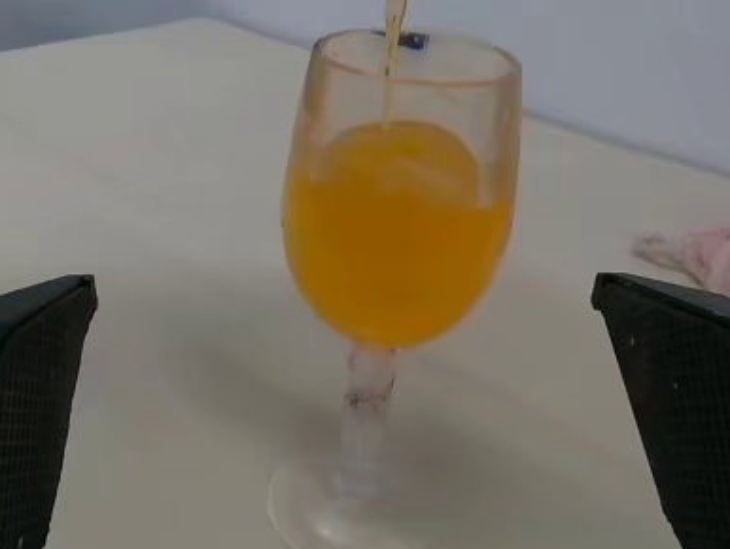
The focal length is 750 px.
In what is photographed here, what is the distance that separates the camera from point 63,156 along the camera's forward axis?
51.3 centimetres

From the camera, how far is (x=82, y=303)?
0.094 m

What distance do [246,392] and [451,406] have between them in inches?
3.49

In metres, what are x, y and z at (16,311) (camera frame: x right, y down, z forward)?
(-0.038, 0.004, 0.077)

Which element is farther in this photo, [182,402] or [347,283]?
[182,402]

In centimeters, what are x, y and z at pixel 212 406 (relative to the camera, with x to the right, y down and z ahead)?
(-6.5, 5.6, 31.7)

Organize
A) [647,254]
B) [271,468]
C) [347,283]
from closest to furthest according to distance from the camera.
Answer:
1. [347,283]
2. [271,468]
3. [647,254]

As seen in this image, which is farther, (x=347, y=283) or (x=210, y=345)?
(x=210, y=345)

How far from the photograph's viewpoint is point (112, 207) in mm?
457

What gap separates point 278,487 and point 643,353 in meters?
0.210

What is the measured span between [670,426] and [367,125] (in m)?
0.116

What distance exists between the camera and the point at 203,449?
295 millimetres

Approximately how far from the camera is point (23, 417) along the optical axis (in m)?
0.072

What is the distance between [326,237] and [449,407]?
0.153 m

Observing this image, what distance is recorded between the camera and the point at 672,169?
60.8cm

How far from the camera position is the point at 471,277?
0.211m

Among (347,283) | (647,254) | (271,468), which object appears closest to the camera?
(347,283)

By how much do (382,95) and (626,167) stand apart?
0.464 metres

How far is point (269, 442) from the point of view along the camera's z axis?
0.305 meters

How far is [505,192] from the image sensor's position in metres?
0.208

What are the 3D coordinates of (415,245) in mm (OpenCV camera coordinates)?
(12, -8, 197)

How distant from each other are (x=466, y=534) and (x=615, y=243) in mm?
269
